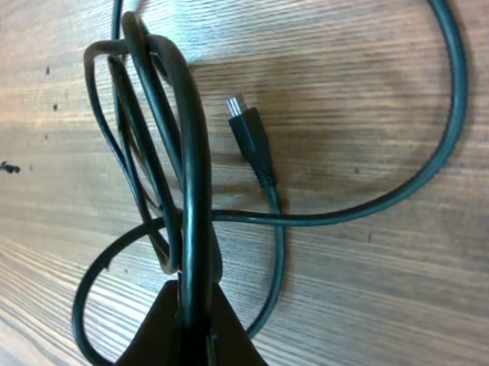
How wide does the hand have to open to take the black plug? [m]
0.016 metres.
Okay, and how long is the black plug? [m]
0.053 metres.
